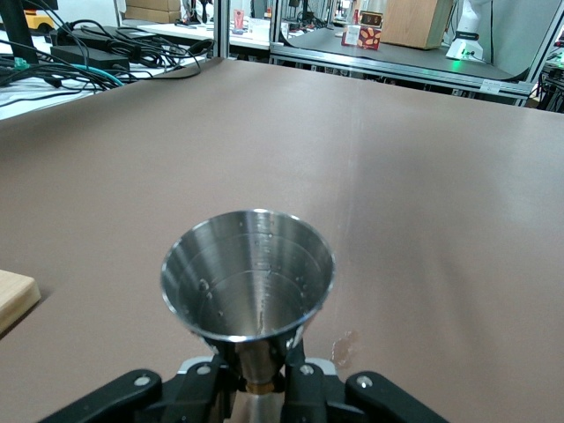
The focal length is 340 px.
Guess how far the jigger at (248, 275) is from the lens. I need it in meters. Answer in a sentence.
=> The jigger at (248, 275) appears at a camera distance of 0.130 m.
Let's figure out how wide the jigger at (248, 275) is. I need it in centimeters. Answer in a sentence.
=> Side to side, the width of the jigger at (248, 275) is about 4.9 cm.
